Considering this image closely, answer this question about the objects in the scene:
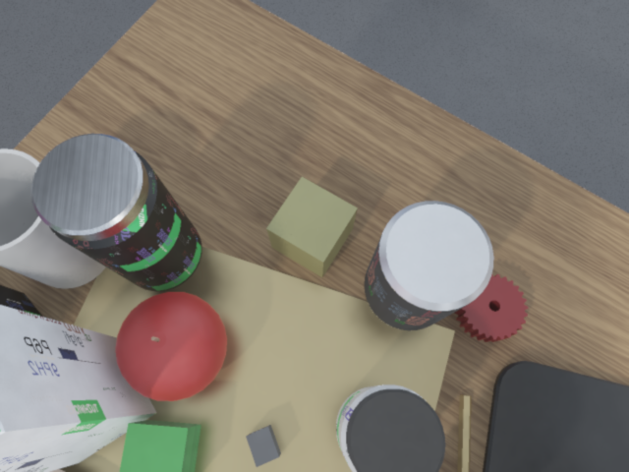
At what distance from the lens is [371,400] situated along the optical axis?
0.290m

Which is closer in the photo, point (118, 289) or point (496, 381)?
point (496, 381)

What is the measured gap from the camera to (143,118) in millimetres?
470

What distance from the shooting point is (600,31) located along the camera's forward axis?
140.2 cm

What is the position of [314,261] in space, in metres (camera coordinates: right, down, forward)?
(0.000, 0.020, 0.384)

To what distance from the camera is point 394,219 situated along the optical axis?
321mm

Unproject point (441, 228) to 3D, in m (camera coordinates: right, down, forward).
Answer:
(0.083, -0.005, 0.317)

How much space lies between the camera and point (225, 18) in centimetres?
50.6

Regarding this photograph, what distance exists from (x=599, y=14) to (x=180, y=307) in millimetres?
1579

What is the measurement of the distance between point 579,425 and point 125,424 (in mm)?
340

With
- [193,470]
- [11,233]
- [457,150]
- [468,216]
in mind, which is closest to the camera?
[468,216]

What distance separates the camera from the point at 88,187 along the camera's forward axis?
28.0 centimetres

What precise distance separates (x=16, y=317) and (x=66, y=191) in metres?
0.073

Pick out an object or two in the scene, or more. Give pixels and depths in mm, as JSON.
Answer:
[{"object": "block", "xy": [263, 445], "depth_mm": 358}]

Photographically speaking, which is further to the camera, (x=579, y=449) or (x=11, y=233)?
(x=11, y=233)

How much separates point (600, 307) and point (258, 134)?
1.111ft

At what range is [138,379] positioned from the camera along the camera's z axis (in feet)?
1.094

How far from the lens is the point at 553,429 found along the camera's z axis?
0.375m
